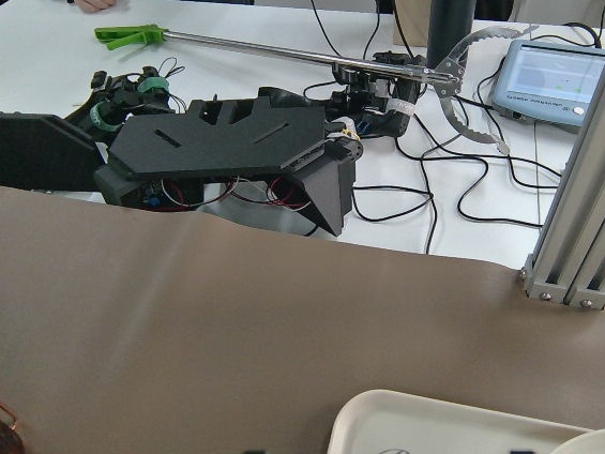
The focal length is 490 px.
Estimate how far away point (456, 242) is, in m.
0.61
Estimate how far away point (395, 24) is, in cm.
89.2
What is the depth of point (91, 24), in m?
1.07
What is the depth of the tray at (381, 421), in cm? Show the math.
True size ≈ 15.1 cm
Edges: (334, 421), (551, 421)
Size in pixels = 551 - 334 = 217 px
Depth = focal length · true size / size in pixels = 490 · 15.1 / 217 = 34.1 cm
